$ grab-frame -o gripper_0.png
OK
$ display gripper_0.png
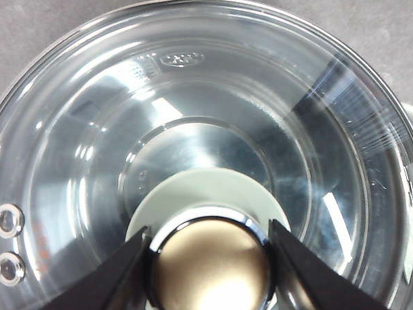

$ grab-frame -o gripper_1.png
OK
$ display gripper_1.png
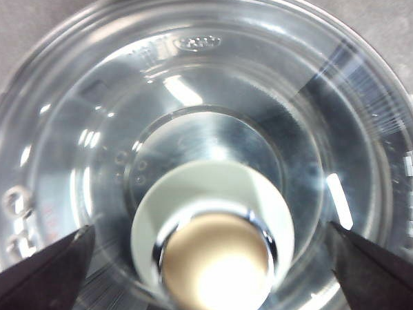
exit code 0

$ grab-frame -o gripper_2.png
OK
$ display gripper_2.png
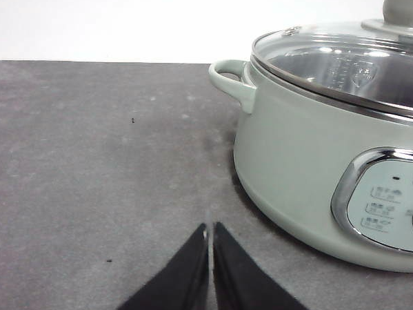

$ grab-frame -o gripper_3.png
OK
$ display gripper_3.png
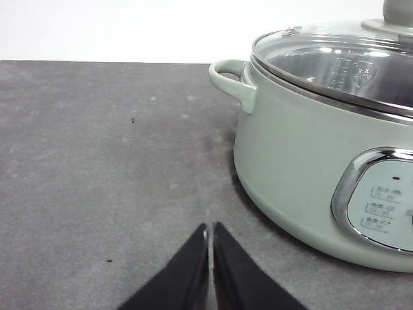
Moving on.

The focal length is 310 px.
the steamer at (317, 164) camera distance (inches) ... 8.3
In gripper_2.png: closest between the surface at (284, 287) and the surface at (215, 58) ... surface at (284, 287)
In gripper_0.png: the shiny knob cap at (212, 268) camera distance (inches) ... 3.6
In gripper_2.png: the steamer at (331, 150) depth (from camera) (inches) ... 7.9
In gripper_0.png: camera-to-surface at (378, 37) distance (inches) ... 11.9
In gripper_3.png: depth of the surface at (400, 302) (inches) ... 9.0
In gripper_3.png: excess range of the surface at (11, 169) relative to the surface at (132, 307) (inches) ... 11.3
